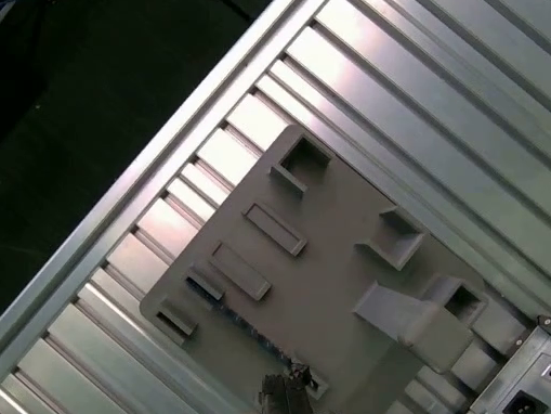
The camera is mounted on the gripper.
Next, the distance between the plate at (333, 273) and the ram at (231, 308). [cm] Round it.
9 cm

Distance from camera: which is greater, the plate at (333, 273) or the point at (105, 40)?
the point at (105, 40)

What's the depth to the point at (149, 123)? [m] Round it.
1.18 m

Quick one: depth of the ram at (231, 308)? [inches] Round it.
14 in

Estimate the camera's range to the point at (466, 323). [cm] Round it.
33 cm

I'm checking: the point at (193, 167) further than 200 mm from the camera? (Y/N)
Y

